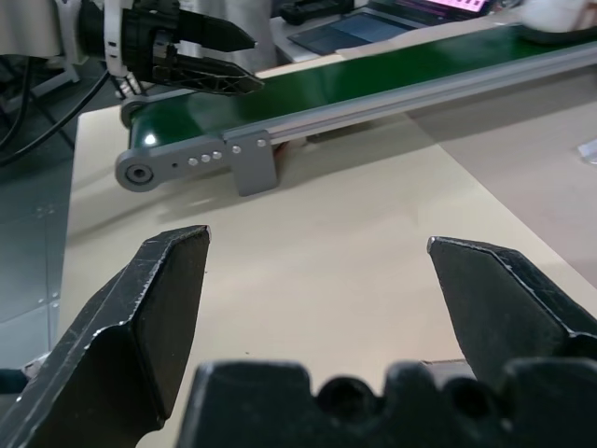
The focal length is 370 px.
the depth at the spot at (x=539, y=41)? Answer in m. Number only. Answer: 0.390
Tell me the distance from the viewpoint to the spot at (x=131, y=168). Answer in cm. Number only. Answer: 30.0
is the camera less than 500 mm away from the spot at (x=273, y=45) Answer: no
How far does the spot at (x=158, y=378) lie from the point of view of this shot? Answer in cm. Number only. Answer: 6.4
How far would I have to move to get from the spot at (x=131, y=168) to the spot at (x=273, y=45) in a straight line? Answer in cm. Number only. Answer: 56.4
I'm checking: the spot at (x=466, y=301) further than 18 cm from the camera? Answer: no
